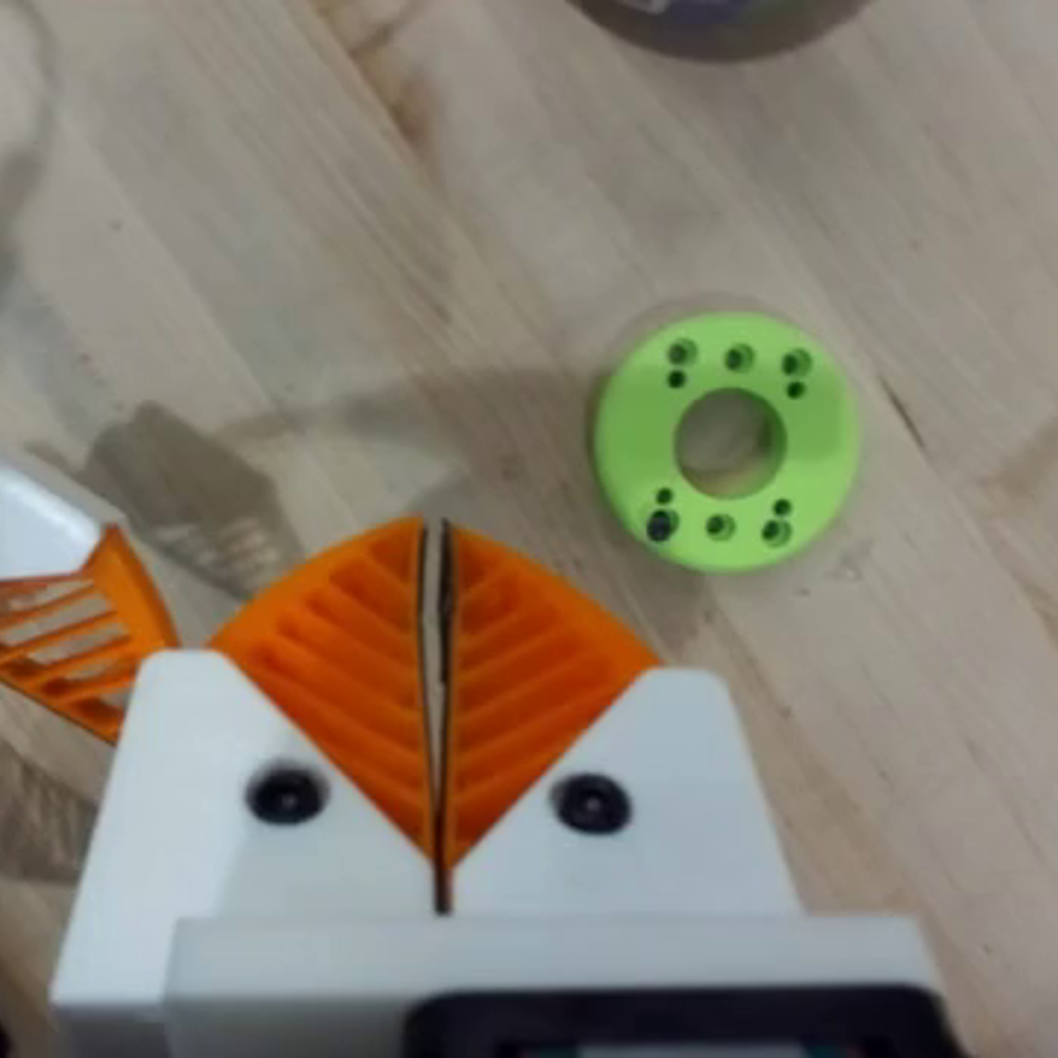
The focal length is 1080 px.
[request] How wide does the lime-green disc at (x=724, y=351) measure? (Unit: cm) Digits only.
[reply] 8.9
